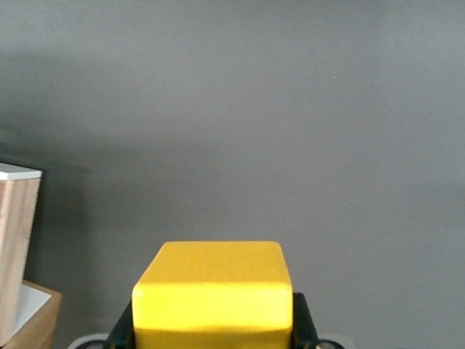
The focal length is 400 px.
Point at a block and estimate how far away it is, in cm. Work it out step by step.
Position in the image: (212, 300)
Edges: (135, 333), (290, 333)
Span in pixels = 290 - 135 = 155 px
Actual span: about 4.6 cm
Depth = focal length * actual span / span in pixels = 400 * 4.6 / 155 = 11.9 cm
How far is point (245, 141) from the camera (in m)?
0.53
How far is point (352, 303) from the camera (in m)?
0.59
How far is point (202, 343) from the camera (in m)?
0.12
